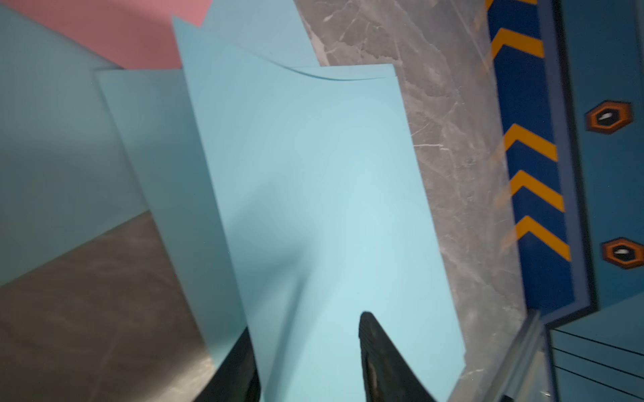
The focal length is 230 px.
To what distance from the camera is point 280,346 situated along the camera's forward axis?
126mm

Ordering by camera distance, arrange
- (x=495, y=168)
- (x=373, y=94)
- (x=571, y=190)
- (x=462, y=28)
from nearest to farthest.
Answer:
(x=373, y=94)
(x=462, y=28)
(x=495, y=168)
(x=571, y=190)

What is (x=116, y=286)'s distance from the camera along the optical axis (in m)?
0.090

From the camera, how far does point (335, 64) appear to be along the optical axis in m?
0.165

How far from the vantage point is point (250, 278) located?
120 mm

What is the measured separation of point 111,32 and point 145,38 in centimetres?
1.2

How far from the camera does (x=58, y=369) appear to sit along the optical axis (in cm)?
8.0

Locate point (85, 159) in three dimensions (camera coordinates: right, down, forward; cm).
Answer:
(-8.8, -1.4, 8.7)

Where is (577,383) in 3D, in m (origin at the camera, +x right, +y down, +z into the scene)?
(0.488, 0.323, 0.418)

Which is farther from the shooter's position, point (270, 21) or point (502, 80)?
point (502, 80)

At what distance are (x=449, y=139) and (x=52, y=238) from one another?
1.059 feet

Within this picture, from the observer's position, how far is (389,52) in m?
0.206

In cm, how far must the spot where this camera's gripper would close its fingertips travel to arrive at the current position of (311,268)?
4.5

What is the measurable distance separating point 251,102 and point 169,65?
0.038 metres

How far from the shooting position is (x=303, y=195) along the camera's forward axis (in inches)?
5.39

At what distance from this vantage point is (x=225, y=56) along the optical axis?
0.384ft

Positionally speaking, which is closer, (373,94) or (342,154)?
(342,154)

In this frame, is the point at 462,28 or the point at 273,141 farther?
the point at 462,28

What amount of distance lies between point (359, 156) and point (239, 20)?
0.353 ft

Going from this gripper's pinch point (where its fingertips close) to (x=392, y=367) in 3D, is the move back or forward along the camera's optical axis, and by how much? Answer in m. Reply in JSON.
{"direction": "back", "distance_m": 0.028}

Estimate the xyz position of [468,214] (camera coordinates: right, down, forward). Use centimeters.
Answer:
(19.1, 2.0, 28.1)

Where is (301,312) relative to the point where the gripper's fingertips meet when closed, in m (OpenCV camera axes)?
(-0.008, 0.014, 0.040)

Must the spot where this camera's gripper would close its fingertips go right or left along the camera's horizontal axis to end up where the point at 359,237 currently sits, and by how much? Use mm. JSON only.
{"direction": "right", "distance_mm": 32}

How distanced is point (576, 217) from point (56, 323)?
0.613 metres

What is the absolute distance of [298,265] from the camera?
13.4 centimetres

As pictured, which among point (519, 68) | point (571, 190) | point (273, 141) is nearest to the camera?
point (273, 141)

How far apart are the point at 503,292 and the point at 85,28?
486 mm
